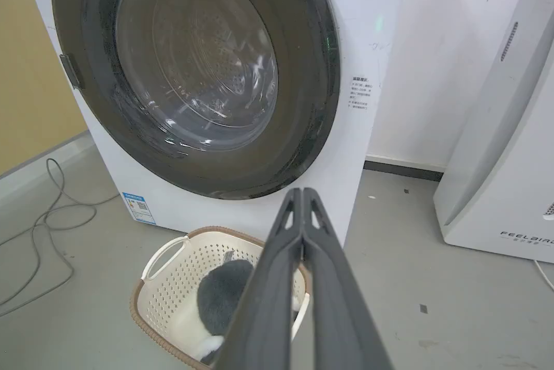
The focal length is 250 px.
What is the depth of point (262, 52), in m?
0.41
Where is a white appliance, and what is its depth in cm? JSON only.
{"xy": [532, 197], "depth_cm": 56.9}
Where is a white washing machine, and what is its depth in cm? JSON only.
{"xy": [226, 84], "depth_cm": 46.9}
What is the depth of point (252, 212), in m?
0.59
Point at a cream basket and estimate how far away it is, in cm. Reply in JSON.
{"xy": [166, 287], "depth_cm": 52.2}
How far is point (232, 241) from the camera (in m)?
0.58
